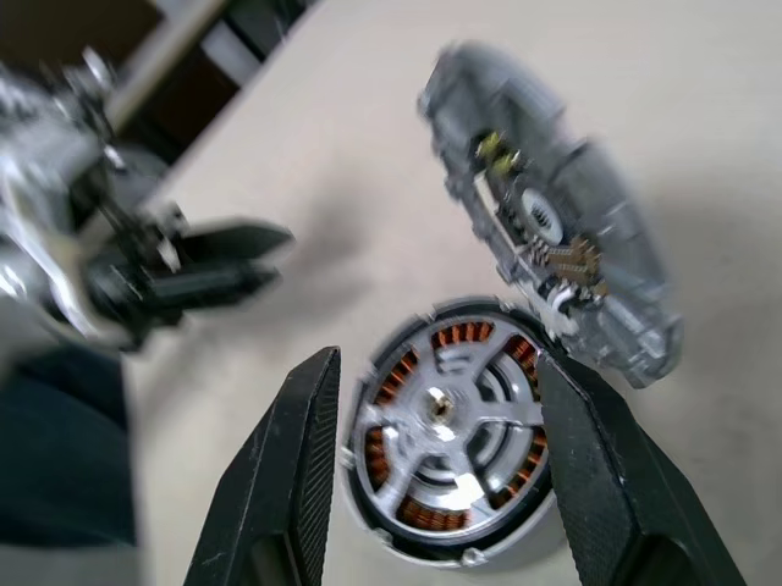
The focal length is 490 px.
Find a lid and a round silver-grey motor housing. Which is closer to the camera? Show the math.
Lid: pixel (544, 198), depth ≈ 11.1 cm
Round silver-grey motor housing: pixel (446, 452), depth ≈ 14.4 cm
Compare the depths: 11.1 < 14.4
Answer: lid
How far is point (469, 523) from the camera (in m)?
0.132
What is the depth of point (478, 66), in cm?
10.0
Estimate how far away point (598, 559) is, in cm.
7.0
